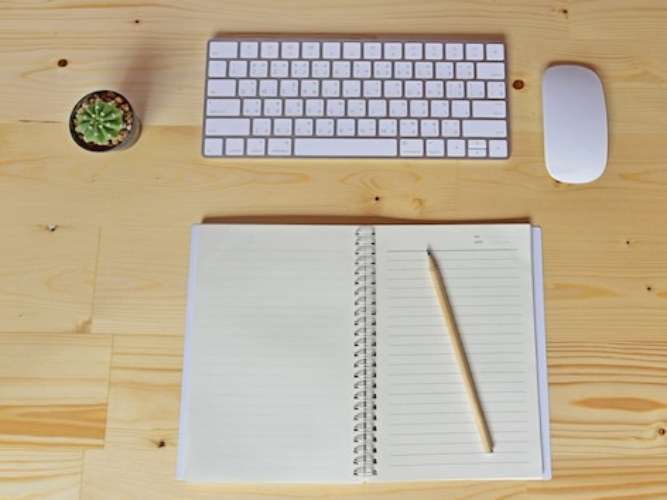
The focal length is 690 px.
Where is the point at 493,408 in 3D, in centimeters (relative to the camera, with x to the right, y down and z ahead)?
(17, 17, 72)

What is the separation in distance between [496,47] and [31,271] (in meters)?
0.58

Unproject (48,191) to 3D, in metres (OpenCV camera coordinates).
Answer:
(-0.32, -0.07, 0.80)

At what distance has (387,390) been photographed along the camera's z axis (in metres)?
0.73

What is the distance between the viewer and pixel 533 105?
0.80m

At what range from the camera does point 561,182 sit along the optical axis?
771 mm

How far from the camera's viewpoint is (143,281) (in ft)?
2.53

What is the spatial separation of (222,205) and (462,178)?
272 millimetres

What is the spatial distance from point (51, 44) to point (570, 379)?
2.32 ft

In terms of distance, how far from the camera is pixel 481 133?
79 cm

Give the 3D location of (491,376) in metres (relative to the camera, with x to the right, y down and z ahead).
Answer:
(0.17, 0.13, 0.72)

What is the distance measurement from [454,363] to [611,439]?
181 mm

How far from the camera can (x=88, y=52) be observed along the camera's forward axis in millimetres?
839

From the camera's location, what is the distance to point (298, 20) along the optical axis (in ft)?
2.76

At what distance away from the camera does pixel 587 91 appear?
0.78 metres

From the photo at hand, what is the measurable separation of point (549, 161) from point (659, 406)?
0.29 metres

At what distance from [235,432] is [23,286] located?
0.93 ft

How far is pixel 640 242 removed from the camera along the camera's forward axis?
752 millimetres
